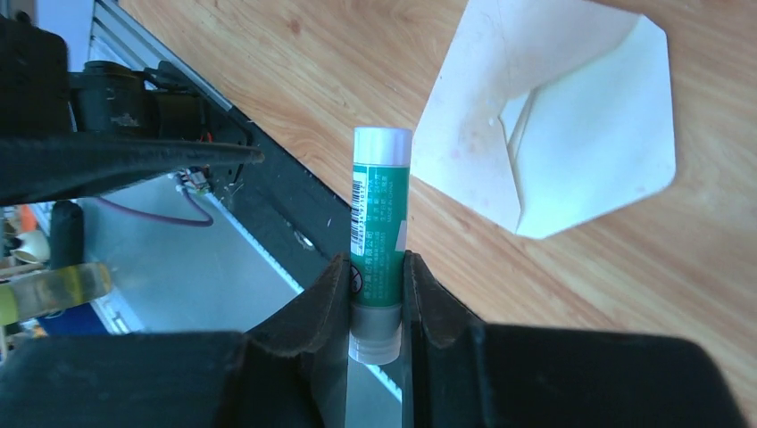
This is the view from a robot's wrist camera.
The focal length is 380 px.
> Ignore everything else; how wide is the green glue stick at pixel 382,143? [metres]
0.018 metres
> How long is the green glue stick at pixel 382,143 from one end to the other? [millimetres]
79 millimetres
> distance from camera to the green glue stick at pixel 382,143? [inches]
4.7 inches
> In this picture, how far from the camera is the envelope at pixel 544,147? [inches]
10.7 inches
